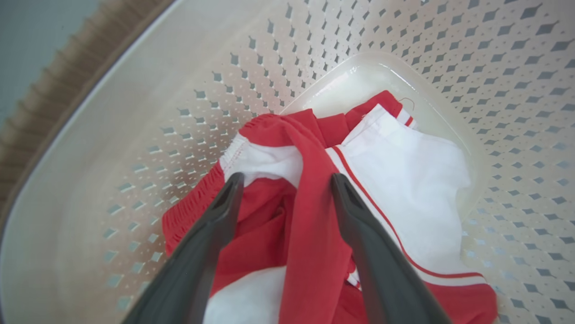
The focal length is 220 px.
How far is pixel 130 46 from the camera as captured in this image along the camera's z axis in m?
0.06

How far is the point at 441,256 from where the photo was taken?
6.55 inches

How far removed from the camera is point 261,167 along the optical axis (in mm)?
121

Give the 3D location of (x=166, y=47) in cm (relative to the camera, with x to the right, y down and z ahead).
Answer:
(-4.1, -4.2, 7.2)

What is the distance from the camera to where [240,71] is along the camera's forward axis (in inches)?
4.51

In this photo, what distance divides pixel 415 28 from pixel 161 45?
6.96 inches

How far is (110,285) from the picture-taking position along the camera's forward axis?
10.2cm

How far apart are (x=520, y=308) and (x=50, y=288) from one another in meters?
0.24

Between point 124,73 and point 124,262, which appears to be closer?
point 124,73

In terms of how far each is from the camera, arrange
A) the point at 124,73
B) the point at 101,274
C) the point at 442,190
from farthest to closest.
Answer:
the point at 442,190, the point at 101,274, the point at 124,73

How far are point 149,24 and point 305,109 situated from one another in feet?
0.49

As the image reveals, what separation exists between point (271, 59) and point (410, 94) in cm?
14.2

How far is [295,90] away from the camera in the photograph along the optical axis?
0.594 feet

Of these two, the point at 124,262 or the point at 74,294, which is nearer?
the point at 74,294

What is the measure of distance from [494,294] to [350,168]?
0.12 metres

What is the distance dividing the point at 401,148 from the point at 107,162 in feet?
0.61

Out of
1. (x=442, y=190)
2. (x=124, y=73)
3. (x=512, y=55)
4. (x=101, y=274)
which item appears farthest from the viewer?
(x=442, y=190)

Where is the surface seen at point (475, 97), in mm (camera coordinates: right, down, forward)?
(151, -60, 170)

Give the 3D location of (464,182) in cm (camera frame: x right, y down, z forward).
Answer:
(15.2, 0.9, 18.4)

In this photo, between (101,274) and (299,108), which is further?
(299,108)

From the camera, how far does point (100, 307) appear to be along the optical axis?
0.09m

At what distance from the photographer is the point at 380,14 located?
0.15 metres

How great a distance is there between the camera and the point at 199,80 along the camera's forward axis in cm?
9.6
